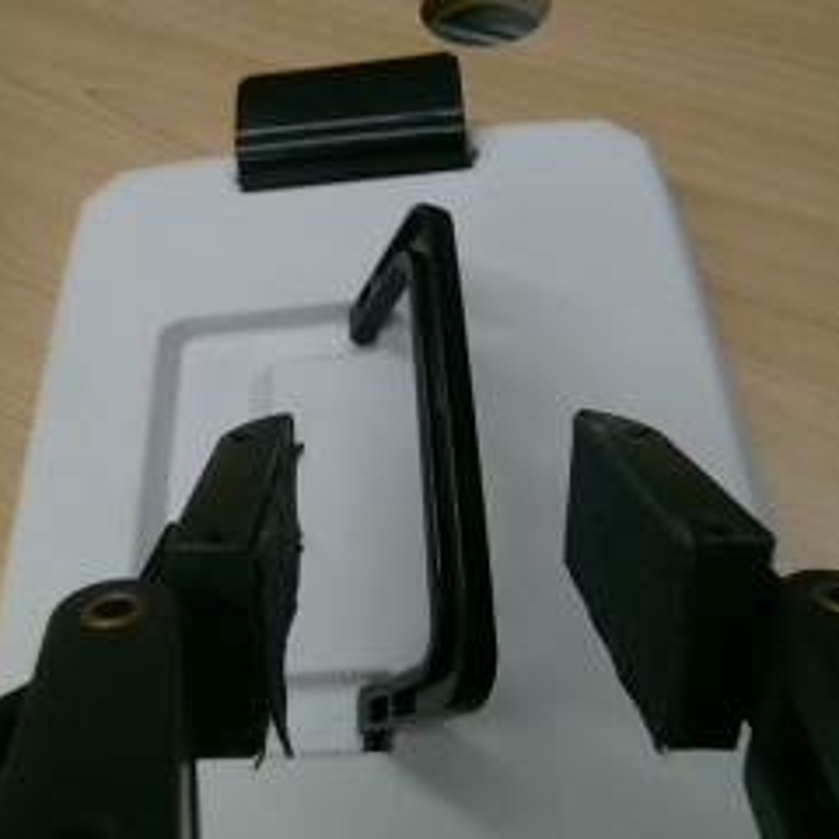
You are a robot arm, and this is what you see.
Q: If the black handle were picked up and set down right beside the black latch, would it have moved mostly away from the camera or toward the camera?
A: away from the camera
Q: If the picture were mirrored top-to-bottom, would the black latch then sit nearer the bottom edge than the black handle?
A: yes
